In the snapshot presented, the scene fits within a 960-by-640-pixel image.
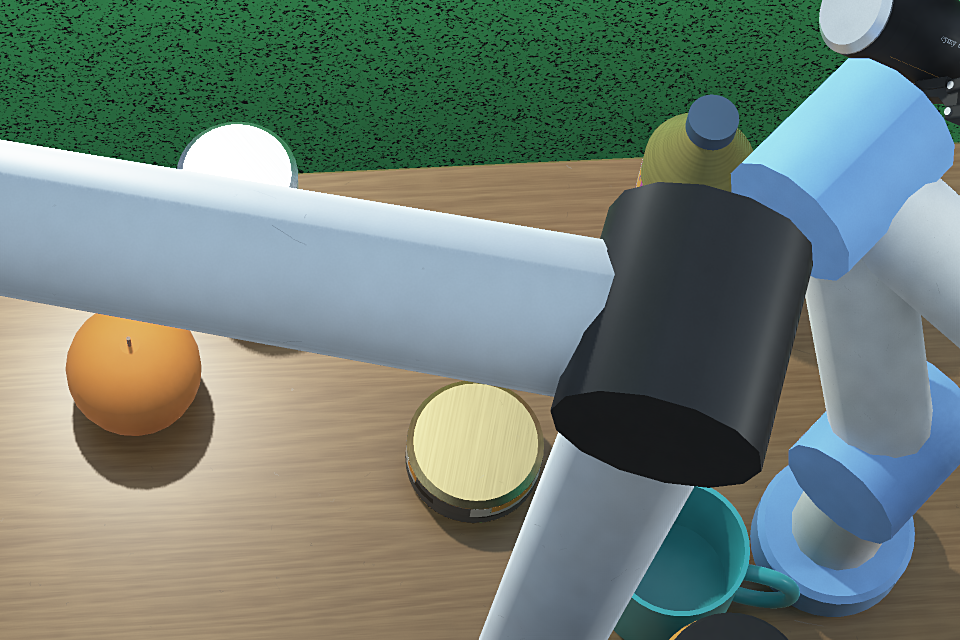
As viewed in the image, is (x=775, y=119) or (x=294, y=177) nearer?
(x=294, y=177)

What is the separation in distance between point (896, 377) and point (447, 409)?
337 millimetres

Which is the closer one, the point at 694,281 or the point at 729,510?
the point at 694,281

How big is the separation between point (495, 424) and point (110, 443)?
0.792ft

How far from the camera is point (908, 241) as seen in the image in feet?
3.950

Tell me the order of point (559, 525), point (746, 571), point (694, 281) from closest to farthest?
point (694, 281)
point (559, 525)
point (746, 571)

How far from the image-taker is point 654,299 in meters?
0.811

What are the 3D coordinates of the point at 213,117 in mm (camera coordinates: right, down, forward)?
(-248, -188, 2319)

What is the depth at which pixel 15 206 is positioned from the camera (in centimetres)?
87.5

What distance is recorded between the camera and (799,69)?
91.56 inches

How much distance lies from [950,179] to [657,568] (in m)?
0.344

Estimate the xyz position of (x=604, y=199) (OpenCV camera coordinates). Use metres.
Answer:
(0.082, -0.079, 1.645)

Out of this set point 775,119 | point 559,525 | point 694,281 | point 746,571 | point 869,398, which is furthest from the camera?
point 775,119

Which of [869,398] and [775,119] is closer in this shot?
[869,398]

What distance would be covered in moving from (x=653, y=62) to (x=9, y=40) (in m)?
0.582

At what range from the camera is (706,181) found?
1484 mm

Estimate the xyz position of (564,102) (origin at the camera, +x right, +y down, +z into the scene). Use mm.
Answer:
(80, -205, 2348)

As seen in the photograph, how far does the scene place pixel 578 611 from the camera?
105.6 cm

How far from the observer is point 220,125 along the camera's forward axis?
1529 millimetres

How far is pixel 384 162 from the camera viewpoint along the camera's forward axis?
2.433 m

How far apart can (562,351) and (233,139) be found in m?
0.728

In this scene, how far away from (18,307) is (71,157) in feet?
2.356

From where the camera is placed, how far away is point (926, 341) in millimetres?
1618
